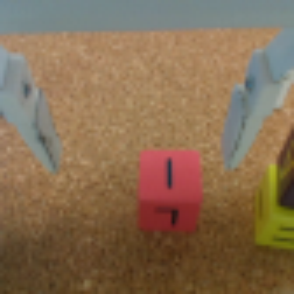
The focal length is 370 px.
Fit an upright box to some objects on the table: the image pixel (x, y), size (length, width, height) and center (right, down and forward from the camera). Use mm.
1. red cube: [169, 180], [34, 33, 37], [13, 27, 216] mm

